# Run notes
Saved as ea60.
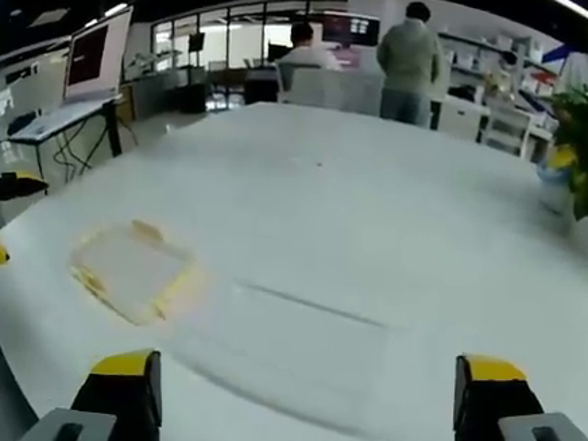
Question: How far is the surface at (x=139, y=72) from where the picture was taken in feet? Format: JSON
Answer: {"value_ft": 14.9}

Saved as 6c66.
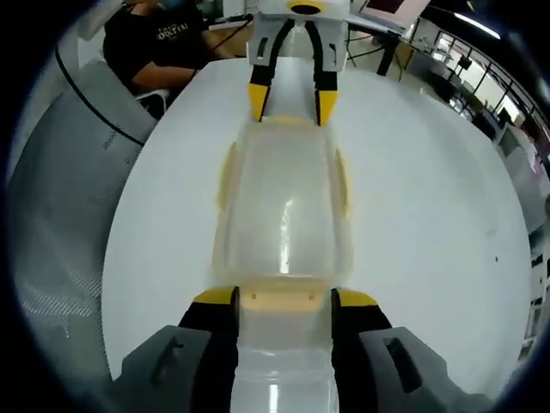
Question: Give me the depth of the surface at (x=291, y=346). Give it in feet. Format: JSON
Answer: {"value_ft": 0.4}

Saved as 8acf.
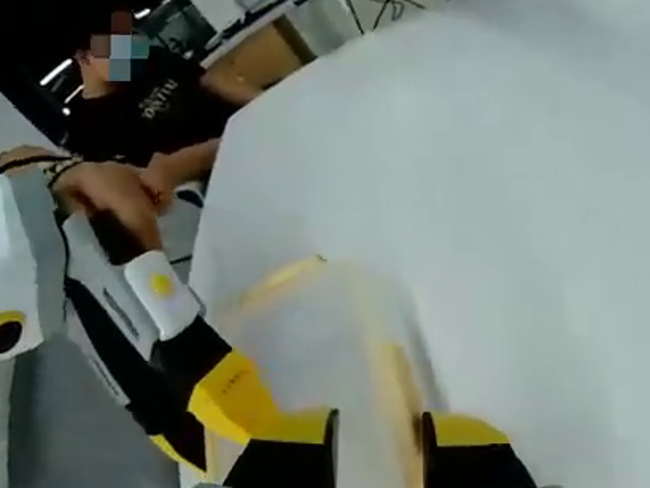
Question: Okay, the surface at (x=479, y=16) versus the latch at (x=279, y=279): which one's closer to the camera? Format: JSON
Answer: {"value": "latch at (x=279, y=279)"}

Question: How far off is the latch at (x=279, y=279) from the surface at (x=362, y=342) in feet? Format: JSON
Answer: {"value_ft": 0.3}

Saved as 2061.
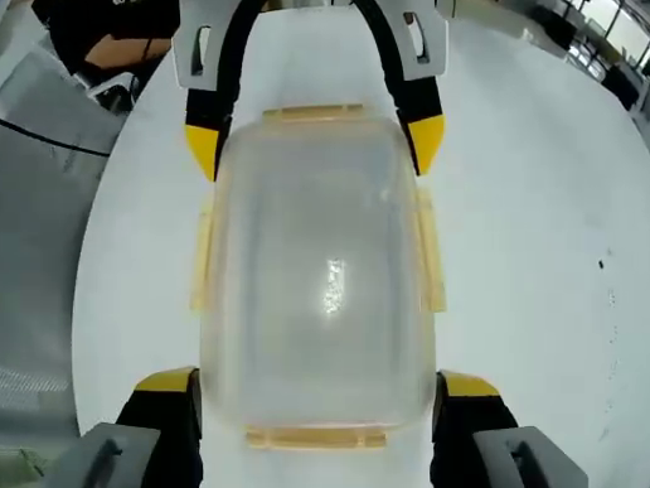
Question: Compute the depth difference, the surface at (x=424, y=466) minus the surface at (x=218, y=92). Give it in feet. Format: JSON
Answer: {"value_ft": 0.1}

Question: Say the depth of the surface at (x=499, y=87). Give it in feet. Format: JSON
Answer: {"value_ft": 0.8}

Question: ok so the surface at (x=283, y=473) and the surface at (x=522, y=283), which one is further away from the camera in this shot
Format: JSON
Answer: {"value": "surface at (x=522, y=283)"}

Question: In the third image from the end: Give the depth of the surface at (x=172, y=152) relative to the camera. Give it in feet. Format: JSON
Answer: {"value_ft": 0.6}

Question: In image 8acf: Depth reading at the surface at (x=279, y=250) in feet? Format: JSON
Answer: {"value_ft": 1.0}

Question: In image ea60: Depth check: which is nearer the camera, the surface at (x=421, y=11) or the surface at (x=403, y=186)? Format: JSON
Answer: {"value": "surface at (x=403, y=186)"}

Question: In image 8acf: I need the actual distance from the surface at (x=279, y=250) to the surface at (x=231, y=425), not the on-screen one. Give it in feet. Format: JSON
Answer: {"value_ft": 0.7}

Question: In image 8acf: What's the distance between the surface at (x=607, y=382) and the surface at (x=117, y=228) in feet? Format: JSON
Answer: {"value_ft": 0.8}

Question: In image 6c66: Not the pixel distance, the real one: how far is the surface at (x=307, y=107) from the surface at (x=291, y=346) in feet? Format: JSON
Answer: {"value_ft": 0.9}

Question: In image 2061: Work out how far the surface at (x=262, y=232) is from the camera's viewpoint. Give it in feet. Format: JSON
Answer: {"value_ft": 0.6}

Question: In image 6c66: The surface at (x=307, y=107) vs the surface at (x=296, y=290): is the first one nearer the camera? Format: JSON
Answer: {"value": false}

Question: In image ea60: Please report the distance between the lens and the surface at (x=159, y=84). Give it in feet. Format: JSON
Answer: {"value_ft": 14.3}

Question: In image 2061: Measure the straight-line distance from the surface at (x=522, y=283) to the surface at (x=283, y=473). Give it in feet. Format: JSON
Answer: {"value_ft": 0.8}

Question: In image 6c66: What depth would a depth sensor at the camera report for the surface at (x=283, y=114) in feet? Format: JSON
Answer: {"value_ft": 0.7}

